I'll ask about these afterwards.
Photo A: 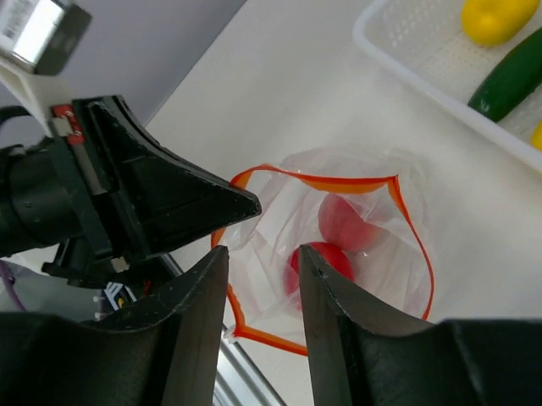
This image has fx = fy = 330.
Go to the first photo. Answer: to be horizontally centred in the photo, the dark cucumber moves left.
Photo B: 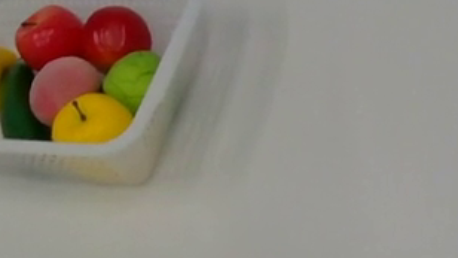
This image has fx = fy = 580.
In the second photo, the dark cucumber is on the left.
